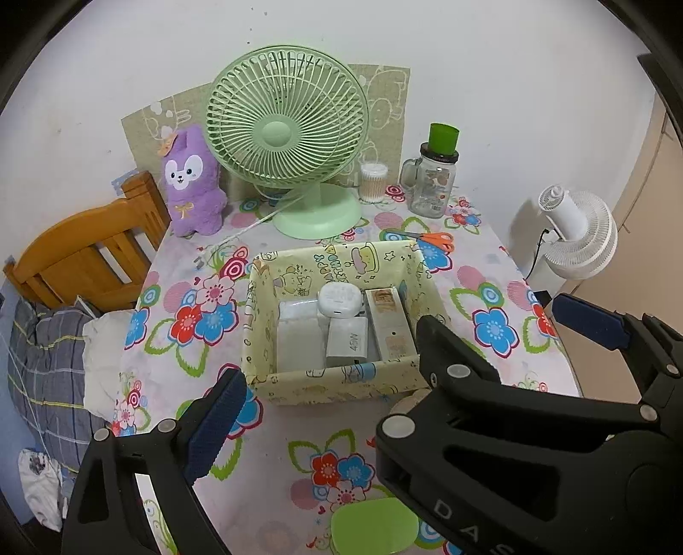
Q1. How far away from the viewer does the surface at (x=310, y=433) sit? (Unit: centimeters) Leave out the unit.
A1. 26.9

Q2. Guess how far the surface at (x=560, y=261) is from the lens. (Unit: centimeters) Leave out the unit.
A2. 56.4

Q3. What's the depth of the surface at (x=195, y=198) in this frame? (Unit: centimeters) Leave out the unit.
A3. 41.1

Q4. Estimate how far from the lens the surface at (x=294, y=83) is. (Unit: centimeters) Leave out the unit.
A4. 20.6

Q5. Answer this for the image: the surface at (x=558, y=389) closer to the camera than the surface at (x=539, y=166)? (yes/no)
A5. Yes

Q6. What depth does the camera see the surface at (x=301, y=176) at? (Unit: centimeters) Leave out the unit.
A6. 32.8

